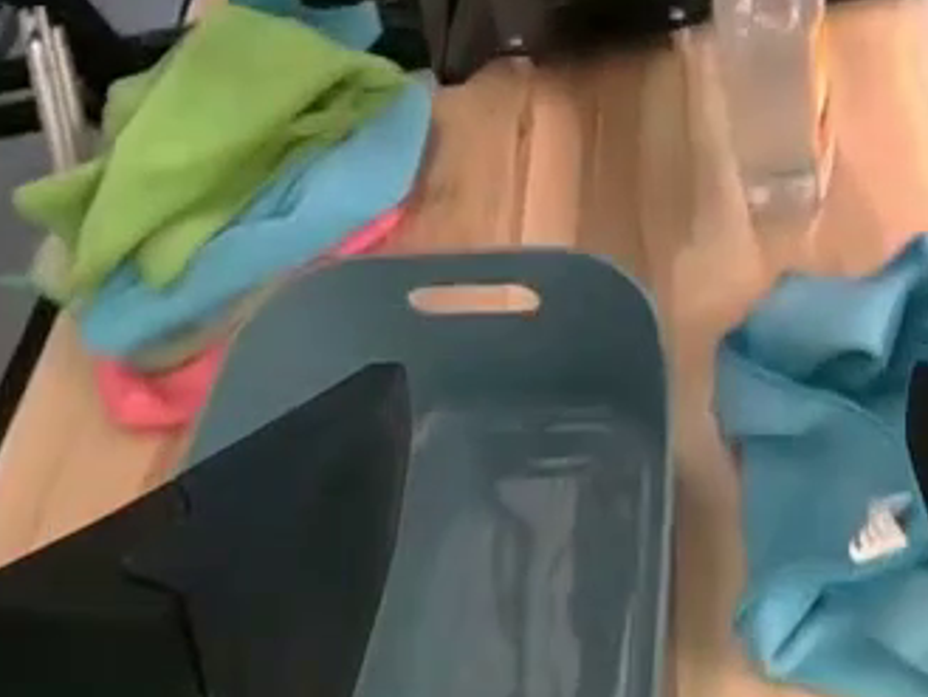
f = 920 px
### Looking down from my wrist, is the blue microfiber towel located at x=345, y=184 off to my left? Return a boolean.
true

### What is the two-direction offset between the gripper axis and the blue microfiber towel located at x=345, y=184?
14.8 cm to the left, then 9.8 cm down

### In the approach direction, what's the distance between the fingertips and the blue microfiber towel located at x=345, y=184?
40.6 cm

